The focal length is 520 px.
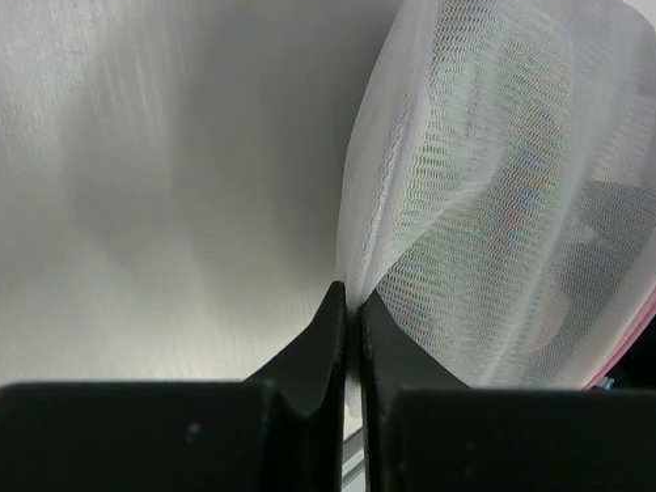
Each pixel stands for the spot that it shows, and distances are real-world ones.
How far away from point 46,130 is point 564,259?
0.161 metres

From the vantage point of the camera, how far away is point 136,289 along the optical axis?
0.171m

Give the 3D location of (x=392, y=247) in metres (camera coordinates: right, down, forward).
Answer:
(0.017, 0.000, 0.137)

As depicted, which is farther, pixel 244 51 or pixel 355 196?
pixel 244 51

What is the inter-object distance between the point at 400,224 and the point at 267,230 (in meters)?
0.078

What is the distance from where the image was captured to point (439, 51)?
13.2 cm

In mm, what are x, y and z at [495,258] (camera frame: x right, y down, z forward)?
(53, 4, 160)

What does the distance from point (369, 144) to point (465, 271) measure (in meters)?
0.052

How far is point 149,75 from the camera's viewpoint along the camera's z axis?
151 mm

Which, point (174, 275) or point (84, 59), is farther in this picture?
point (174, 275)

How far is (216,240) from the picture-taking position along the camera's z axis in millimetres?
186

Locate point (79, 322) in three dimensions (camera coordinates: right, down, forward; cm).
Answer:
(-7.5, 2.3, 16.1)

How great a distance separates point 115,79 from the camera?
14.5 cm

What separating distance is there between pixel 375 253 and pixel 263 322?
100 millimetres

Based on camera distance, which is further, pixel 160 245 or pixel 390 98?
pixel 160 245

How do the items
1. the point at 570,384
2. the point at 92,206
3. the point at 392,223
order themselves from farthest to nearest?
1. the point at 570,384
2. the point at 92,206
3. the point at 392,223

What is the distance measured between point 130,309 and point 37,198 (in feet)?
0.153

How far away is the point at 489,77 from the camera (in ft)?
0.467

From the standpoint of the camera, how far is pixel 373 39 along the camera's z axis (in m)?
0.208

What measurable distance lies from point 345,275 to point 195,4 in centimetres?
9.3

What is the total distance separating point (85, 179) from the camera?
0.486 feet

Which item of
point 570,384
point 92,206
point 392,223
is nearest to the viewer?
point 392,223

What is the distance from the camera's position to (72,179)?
14.6 centimetres
